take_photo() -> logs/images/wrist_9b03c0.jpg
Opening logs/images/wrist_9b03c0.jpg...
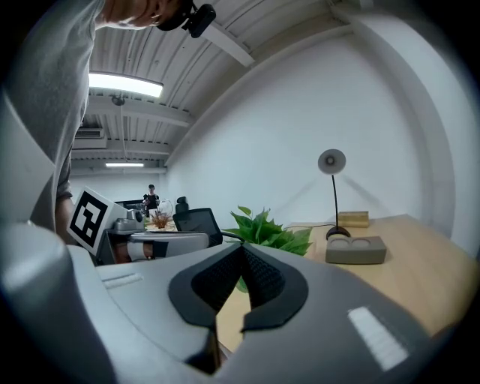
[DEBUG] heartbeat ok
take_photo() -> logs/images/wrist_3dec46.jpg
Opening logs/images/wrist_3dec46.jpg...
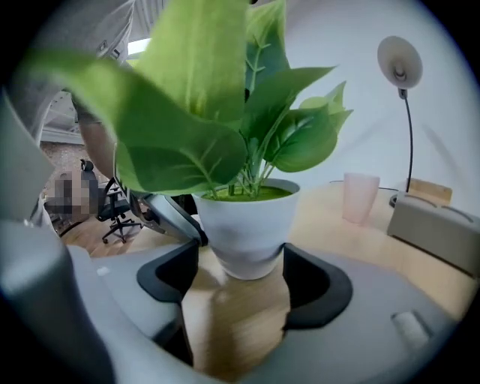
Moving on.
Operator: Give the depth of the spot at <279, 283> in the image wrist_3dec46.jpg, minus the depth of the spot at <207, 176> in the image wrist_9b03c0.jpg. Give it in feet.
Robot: -5.8 feet
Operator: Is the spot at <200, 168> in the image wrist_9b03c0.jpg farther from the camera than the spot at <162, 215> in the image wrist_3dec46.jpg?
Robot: yes
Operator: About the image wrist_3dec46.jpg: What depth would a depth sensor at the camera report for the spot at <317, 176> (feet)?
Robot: 2.6 feet
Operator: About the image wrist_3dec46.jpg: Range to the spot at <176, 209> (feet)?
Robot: 0.4 feet
